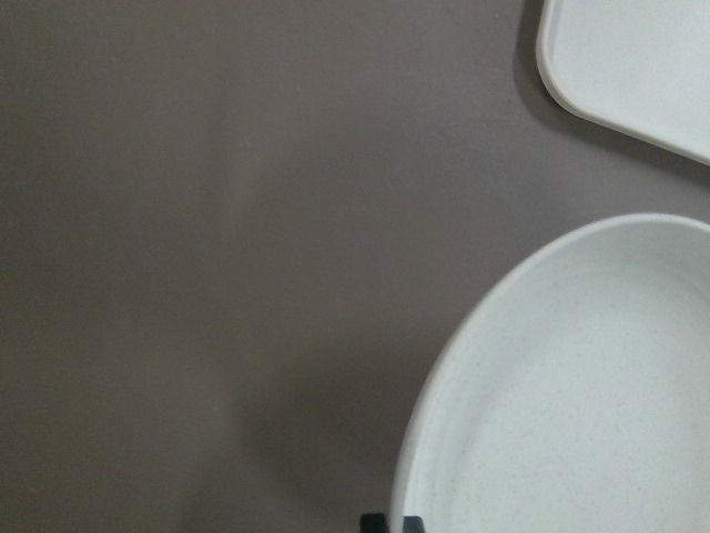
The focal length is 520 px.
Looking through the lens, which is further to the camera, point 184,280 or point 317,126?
point 317,126

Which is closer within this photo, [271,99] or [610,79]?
[271,99]

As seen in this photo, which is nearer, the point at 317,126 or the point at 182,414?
the point at 182,414

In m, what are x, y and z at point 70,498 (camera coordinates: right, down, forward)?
(-0.115, 0.093, 0.208)

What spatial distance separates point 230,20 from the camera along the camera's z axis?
0.237 meters

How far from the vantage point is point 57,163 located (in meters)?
0.214

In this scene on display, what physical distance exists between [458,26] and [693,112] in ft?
0.510

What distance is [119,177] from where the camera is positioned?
0.220 m

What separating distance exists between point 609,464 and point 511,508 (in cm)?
4.5

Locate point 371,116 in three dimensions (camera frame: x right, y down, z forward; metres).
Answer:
(0.008, -0.075, 0.253)

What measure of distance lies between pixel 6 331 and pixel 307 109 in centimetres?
15.9

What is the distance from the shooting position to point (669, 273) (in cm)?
19.2

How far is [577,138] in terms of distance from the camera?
28.5 centimetres

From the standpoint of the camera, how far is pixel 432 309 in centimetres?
25.6

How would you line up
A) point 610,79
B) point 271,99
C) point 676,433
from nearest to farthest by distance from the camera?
point 676,433 < point 271,99 < point 610,79

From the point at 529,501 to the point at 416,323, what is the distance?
0.326 feet

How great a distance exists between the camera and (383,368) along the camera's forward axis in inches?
9.74

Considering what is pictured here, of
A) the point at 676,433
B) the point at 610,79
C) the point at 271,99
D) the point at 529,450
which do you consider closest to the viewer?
the point at 529,450

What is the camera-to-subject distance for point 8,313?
0.675 ft

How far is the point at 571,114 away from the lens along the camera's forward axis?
285 mm

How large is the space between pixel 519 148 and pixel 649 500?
17.3 cm

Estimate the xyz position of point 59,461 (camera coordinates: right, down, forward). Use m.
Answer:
(-0.120, 0.078, 0.208)

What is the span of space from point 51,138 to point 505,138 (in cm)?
21.4
